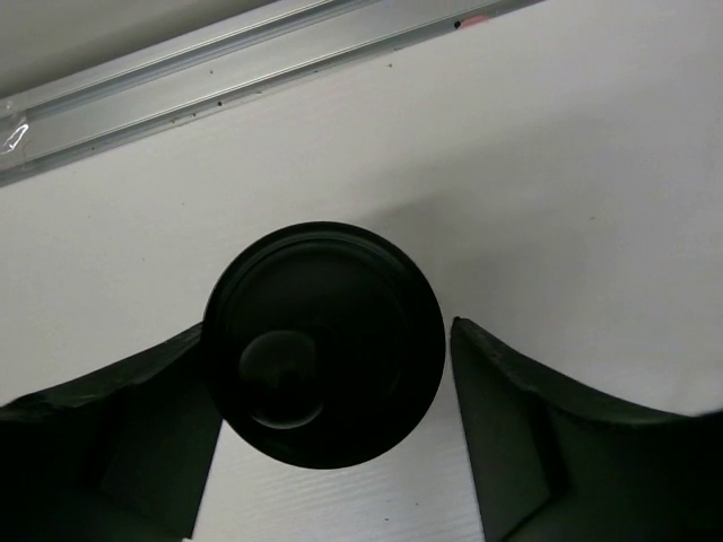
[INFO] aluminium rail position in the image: (x=226, y=68)
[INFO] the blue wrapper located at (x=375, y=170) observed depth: Blue wrapper not visible.
